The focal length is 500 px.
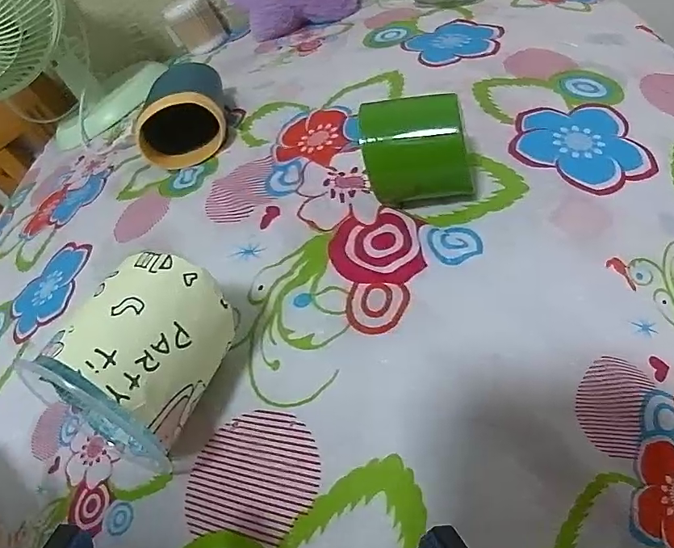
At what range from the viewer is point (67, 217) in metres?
0.405

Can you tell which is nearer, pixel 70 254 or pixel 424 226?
pixel 424 226

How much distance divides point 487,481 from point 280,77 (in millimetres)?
377

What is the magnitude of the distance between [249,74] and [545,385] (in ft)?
1.326

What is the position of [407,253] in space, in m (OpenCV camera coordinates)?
(0.032, -0.010, 0.228)

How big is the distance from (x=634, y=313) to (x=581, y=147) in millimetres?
109

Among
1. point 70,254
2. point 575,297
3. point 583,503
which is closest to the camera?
point 583,503

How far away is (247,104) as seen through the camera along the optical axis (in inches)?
15.87

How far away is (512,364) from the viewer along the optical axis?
174 mm

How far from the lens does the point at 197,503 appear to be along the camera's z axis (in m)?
0.175

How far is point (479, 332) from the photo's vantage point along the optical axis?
0.188m

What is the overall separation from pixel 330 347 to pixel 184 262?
6.9cm

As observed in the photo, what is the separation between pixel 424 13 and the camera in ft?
1.426

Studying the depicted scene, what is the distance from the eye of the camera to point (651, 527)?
0.118m

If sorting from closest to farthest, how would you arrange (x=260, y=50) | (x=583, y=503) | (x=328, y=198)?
(x=583, y=503) < (x=328, y=198) < (x=260, y=50)

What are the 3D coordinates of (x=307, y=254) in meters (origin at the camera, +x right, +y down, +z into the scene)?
(-0.015, -0.010, 0.249)

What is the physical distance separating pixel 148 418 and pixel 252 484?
4.8 cm

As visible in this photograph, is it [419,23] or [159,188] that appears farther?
[419,23]

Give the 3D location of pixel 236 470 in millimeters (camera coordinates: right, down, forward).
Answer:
(-39, 76, 180)

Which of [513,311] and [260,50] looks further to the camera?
[260,50]

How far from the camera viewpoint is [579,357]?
16.7 cm

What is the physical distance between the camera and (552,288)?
19.0 centimetres

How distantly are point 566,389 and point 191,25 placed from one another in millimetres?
587
